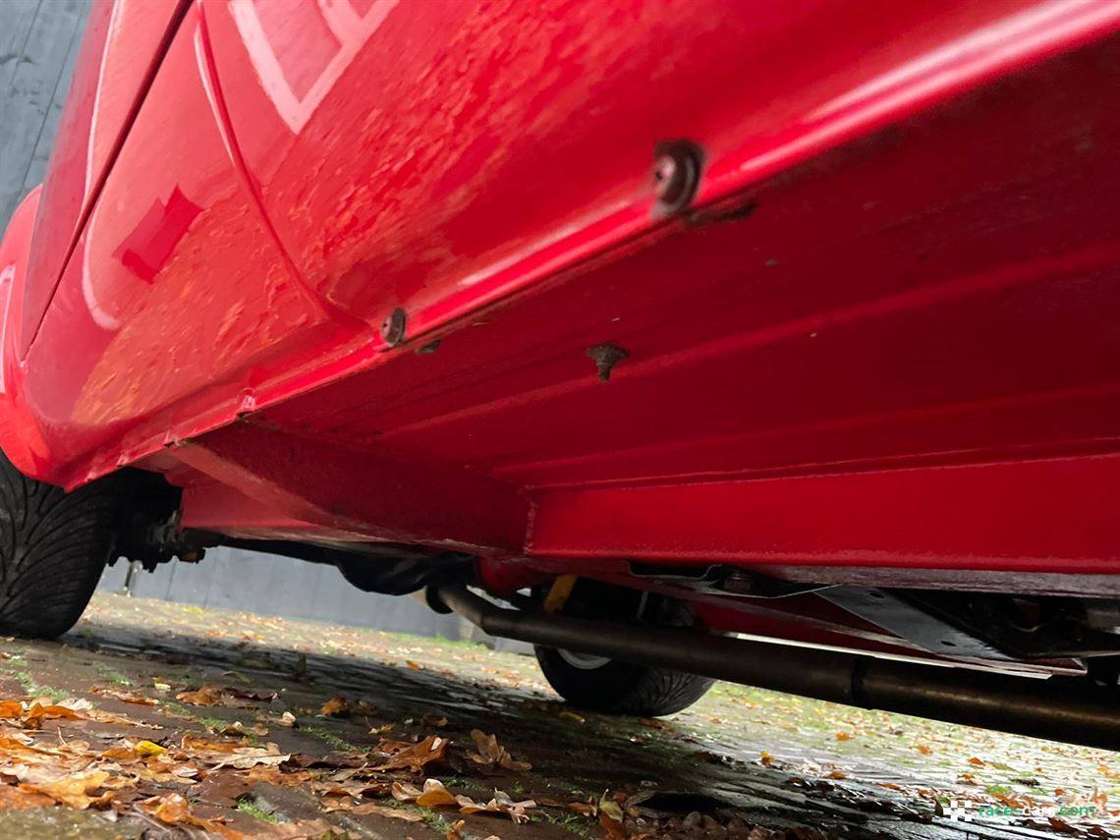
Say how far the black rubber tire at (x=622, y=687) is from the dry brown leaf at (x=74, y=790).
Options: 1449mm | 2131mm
1449mm
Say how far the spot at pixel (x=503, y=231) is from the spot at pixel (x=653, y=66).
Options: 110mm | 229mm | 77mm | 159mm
159mm
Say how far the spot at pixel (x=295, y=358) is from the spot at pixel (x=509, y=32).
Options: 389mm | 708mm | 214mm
389mm
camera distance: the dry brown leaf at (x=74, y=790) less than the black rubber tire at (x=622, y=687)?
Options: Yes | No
Yes
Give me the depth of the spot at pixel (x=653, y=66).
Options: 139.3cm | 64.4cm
64.4cm
